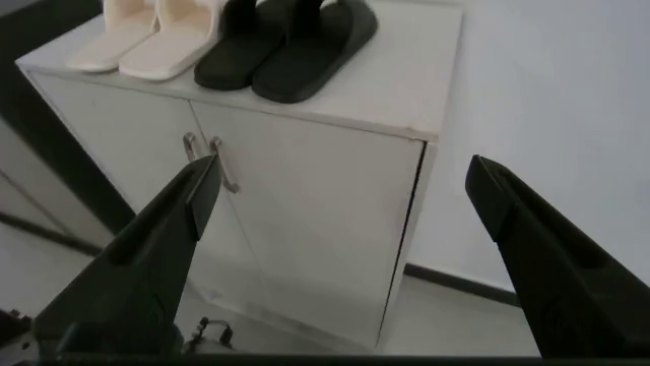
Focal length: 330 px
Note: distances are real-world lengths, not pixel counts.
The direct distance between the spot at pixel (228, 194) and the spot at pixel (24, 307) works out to 75.8 cm.
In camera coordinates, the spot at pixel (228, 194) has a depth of 45.8 cm.
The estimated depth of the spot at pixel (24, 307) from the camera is 81.3 cm.
